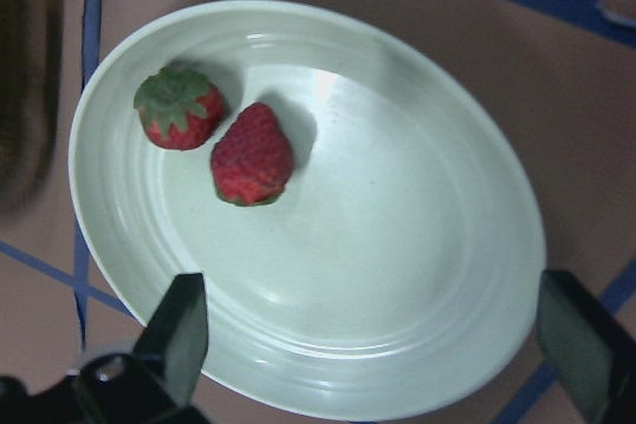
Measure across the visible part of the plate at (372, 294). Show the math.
Physical size ≈ 18.9 cm
Edge pixels: (112, 50), (503, 367)
Apparent size = √((503 − 112)² + (367 − 50)²) = 503 px
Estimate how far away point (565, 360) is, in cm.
12.7
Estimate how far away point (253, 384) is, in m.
0.274
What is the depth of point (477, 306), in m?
0.220
